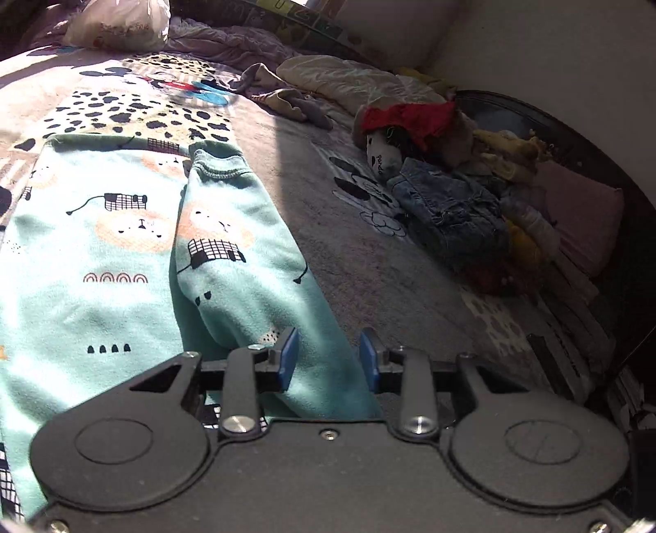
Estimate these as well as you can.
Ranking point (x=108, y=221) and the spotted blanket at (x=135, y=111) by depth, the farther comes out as the spotted blanket at (x=135, y=111).
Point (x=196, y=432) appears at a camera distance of 5.2cm.
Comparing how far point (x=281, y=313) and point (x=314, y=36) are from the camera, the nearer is point (x=281, y=313).
